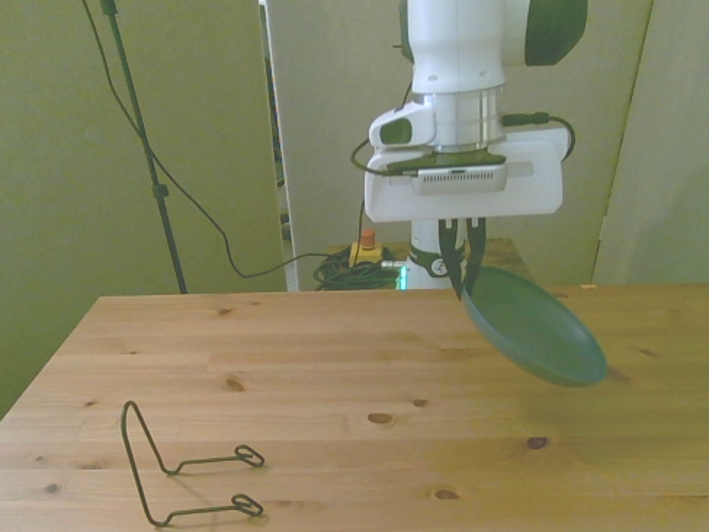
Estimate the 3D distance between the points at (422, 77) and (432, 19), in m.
0.048
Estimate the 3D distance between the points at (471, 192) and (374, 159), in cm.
10.3
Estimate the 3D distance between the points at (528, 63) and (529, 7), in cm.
5.7
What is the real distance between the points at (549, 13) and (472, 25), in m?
0.109
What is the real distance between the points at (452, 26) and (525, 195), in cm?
17.1
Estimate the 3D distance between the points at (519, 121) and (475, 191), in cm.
7.4
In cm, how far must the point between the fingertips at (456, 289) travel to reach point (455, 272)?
2.9
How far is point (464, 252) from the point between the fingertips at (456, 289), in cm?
5.2
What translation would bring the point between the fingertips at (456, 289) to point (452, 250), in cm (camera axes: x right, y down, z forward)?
-1.1, -4.0, -3.4
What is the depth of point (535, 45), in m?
0.555
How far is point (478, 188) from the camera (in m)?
0.566
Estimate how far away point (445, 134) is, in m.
0.524
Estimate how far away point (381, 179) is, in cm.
57.9
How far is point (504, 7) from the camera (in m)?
0.486
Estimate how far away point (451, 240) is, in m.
0.605
